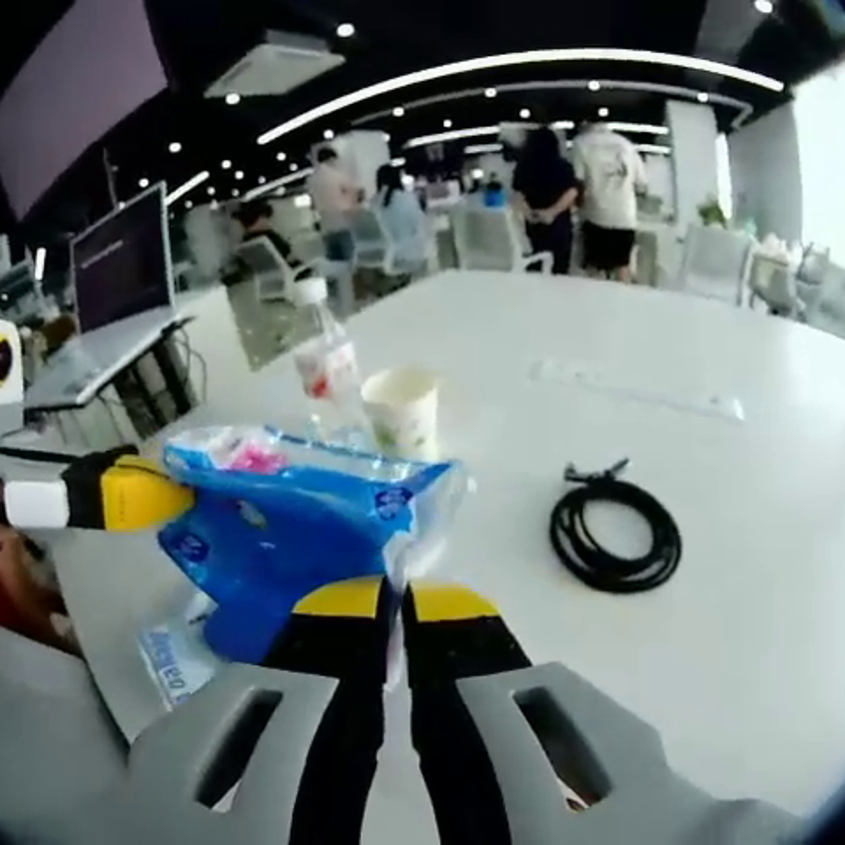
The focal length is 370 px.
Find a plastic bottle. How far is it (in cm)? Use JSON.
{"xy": [326, 352], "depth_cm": 33.9}
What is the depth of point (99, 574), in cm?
26.6
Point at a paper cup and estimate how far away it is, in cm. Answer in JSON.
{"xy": [400, 439], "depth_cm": 32.2}
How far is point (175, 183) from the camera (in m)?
3.63
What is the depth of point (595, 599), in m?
0.20
